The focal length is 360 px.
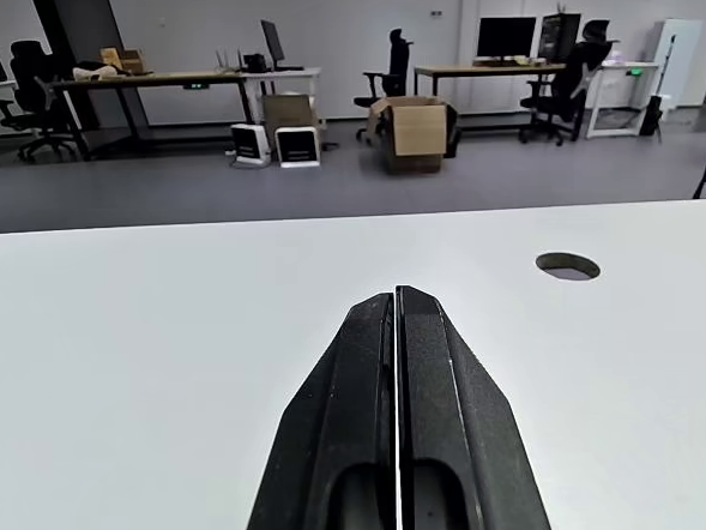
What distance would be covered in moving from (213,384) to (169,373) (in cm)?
3.6

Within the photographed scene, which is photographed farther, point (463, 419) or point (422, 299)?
point (422, 299)

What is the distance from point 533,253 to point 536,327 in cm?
12.2

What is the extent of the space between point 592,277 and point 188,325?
36.4 cm

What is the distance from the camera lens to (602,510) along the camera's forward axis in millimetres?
161

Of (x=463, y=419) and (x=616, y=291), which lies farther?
(x=616, y=291)

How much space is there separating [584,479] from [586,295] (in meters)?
0.180

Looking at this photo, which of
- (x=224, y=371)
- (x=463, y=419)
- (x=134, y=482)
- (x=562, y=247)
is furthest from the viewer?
(x=562, y=247)

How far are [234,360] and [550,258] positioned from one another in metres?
0.318

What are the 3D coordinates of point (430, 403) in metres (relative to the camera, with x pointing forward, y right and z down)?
(0.059, 0.013, 0.023)

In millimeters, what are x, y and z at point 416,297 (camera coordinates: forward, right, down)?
(85, 15, 8)

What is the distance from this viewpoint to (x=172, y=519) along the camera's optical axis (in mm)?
172

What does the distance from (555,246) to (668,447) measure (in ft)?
0.772

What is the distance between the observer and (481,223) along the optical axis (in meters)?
0.434

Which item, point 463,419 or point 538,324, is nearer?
point 463,419

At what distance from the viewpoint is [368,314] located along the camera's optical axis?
0.267ft

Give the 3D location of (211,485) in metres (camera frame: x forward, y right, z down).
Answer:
(0.185, -0.073, 0.114)

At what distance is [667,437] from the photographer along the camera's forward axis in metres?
0.190

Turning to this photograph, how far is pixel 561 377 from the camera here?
232mm

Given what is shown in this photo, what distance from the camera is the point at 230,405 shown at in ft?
0.748

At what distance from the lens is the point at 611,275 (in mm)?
334

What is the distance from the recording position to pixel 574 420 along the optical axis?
0.669ft

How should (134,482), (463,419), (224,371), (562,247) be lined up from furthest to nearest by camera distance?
(562,247) → (224,371) → (134,482) → (463,419)
